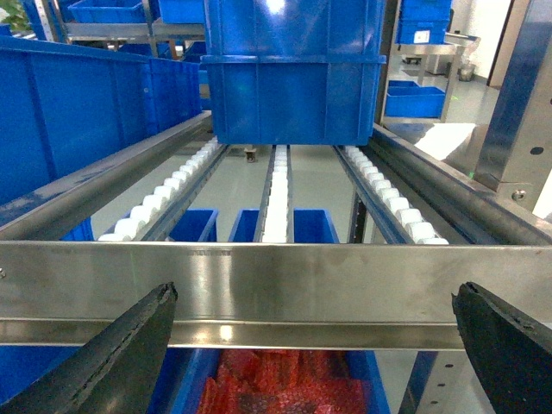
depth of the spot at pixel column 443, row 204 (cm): 43.8
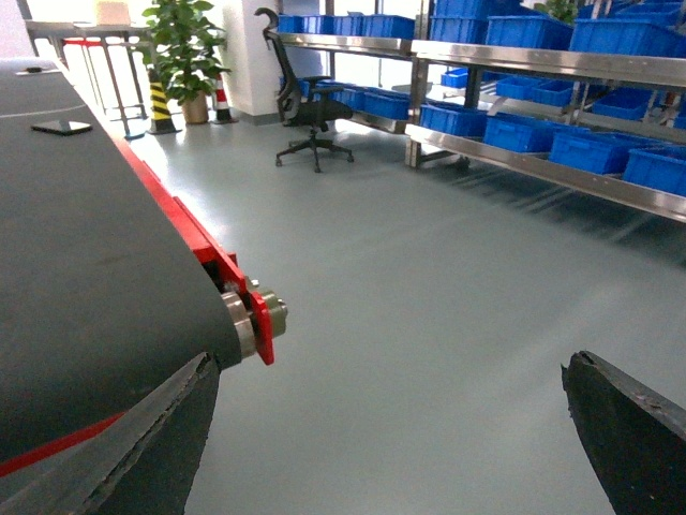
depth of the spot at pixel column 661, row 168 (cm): 208.4
